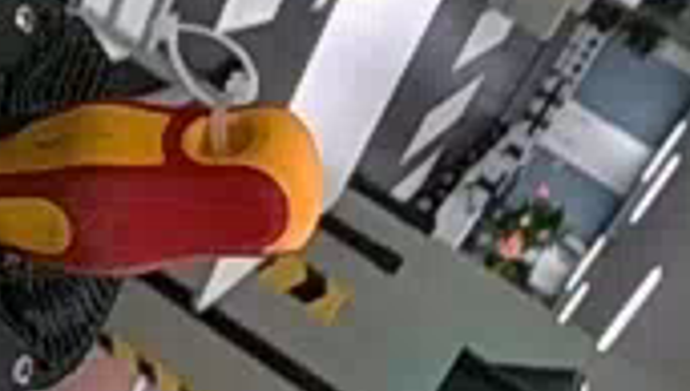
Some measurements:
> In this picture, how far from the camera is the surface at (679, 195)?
1034.0 cm
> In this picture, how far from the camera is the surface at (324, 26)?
123.3 cm
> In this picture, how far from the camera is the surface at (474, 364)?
191.5 cm
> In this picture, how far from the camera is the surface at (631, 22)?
1308.4 cm
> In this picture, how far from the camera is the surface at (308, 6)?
337.1 cm
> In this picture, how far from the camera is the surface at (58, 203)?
14.4 cm
